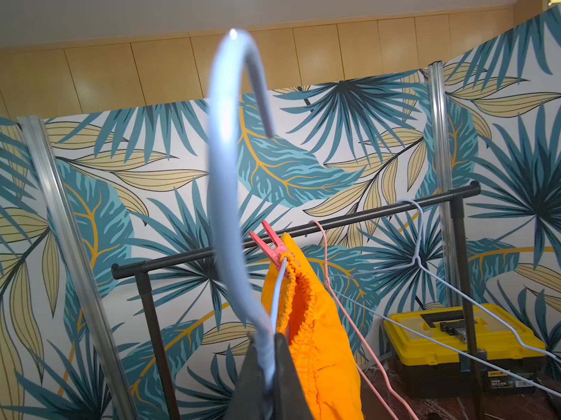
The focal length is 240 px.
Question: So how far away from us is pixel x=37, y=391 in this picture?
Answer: About 38.6cm.

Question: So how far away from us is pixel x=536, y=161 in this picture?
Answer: About 68.3cm.

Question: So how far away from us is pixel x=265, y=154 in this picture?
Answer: About 72.6cm.

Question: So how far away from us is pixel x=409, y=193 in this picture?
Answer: About 91.4cm.

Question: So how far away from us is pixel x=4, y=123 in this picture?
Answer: About 44.0cm.

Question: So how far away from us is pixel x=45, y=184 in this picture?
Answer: About 50.7cm.

